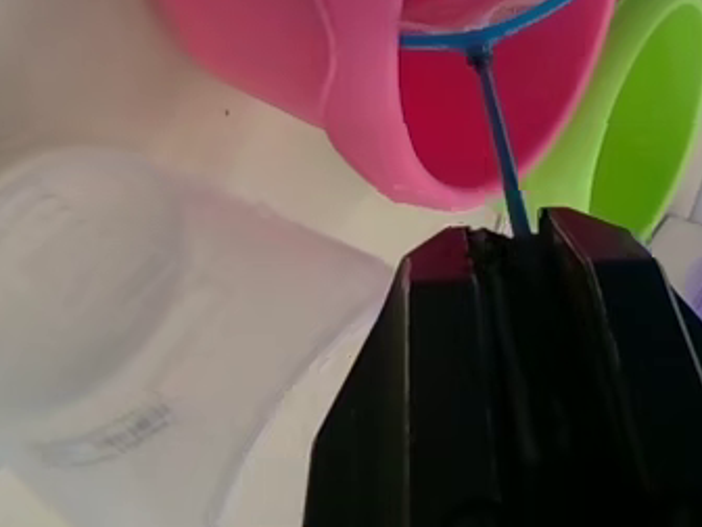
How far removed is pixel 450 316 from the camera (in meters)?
0.067

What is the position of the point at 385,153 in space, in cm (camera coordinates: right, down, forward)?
(0.8, -2.4, 17.8)

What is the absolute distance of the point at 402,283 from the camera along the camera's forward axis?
2.84 inches

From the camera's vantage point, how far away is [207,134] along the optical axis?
0.865 feet

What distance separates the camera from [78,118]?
0.235 m

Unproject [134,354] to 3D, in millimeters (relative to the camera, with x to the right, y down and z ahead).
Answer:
(-46, 19, 186)

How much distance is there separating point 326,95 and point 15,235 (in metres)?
0.094

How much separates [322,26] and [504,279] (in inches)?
4.21

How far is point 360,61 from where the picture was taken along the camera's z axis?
6.43 inches

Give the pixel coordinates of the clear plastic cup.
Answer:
(115, 350)

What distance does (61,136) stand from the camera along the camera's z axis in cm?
23.4

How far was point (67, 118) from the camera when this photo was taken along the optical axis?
23.3 centimetres

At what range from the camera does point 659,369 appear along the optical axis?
0.061 m
